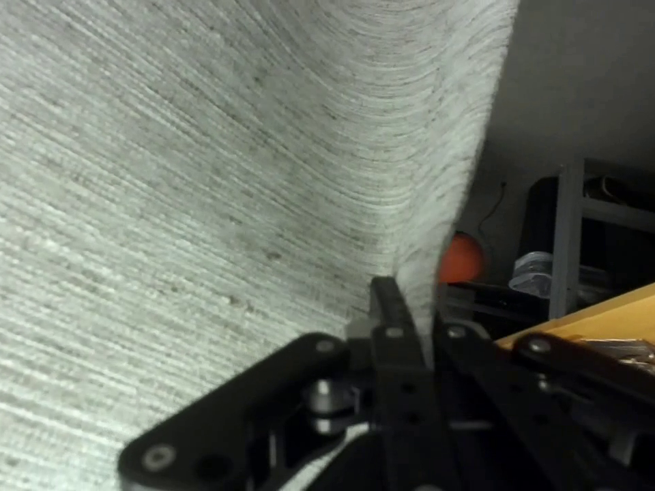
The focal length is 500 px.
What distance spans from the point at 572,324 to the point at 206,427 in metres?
2.175

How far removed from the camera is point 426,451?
0.262 ft

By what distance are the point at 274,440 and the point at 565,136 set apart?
244.9cm

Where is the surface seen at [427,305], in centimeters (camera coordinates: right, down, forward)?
(2.9, 1.7, 14.7)

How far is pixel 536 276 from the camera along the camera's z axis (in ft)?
7.770

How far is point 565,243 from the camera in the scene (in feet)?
7.426

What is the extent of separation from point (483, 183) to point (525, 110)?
0.692 metres

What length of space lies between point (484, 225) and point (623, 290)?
113.1 centimetres

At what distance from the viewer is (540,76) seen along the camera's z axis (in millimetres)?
1990

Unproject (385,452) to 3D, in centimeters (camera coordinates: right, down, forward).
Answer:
(0.9, 3.3, 8.0)

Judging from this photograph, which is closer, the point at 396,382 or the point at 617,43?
the point at 396,382

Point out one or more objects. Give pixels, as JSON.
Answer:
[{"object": "pale grey-white woven fabric curtain", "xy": [135, 205]}]

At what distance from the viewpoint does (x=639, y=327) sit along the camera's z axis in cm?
181.5

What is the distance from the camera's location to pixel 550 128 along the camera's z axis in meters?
2.242

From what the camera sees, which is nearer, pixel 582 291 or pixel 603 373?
pixel 603 373

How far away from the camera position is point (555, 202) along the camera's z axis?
8.101 ft

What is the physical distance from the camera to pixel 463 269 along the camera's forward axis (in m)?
2.366

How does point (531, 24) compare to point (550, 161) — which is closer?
point (531, 24)
